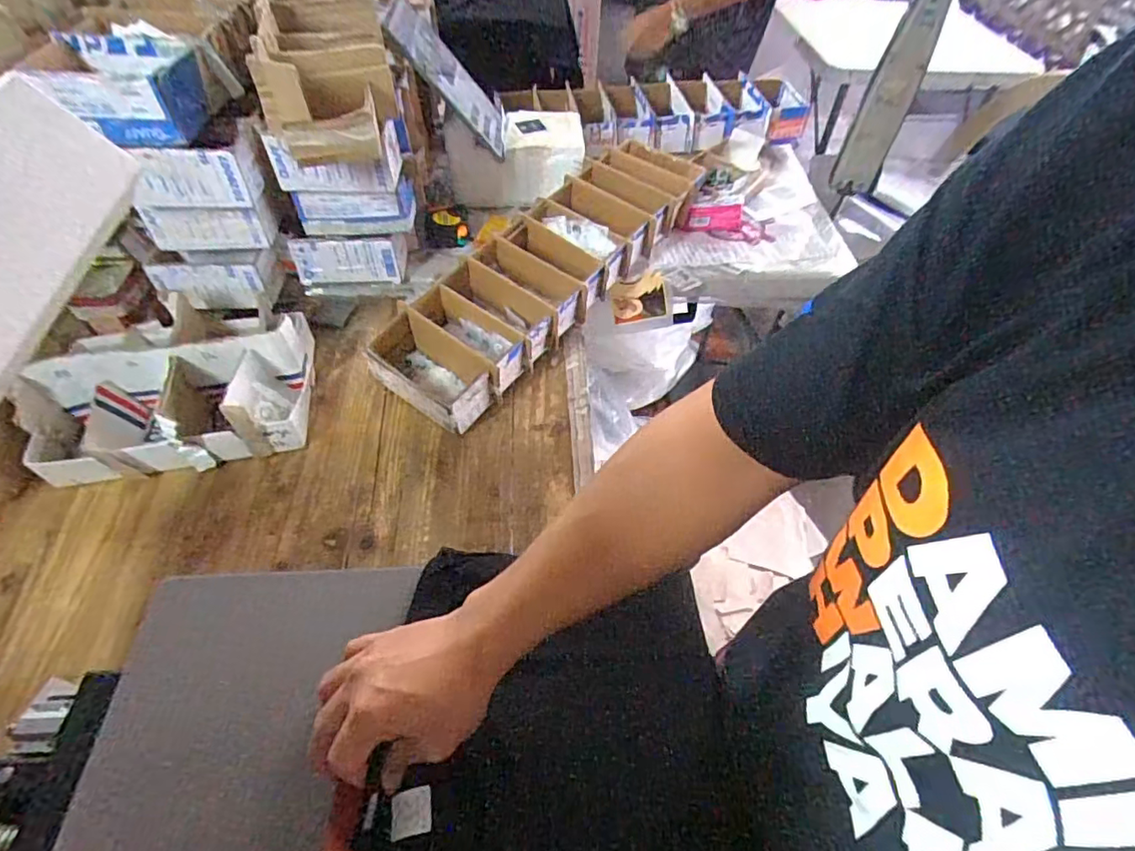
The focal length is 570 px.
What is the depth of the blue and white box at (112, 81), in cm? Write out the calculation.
Edges: (25, 75), (203, 75)
Actual size ≈ 20.4 cm
Apparent size = 203 − 25 = 178 px
Depth = focal length × actual size ÷ apparent size = 570 × 20.4 ÷ 178 = 65.3 cm
